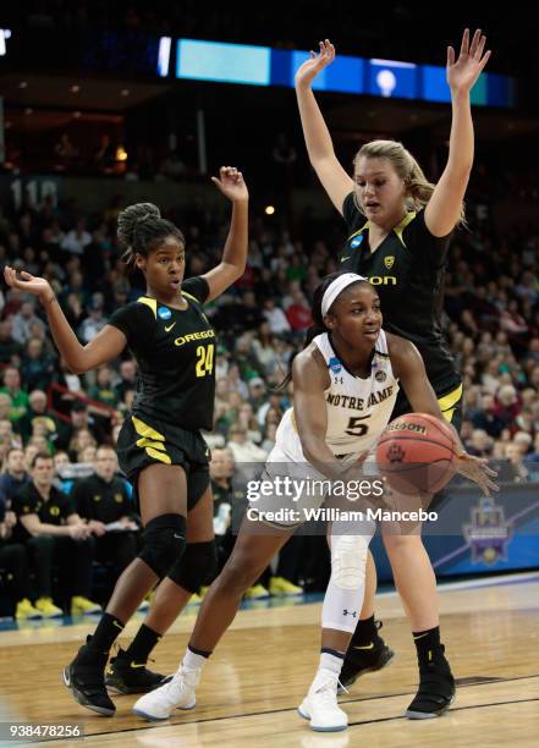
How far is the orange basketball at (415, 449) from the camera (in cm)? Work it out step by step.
Endpoints: (415, 412), (415, 494)
Actual size ~ 29.1 cm
Size in the image = 494 - 412 = 82 px
Focal length ~ 1190 px
Depth = focal length * actual size / size in the image = 1190 * 29.1 / 82 = 422.3 cm
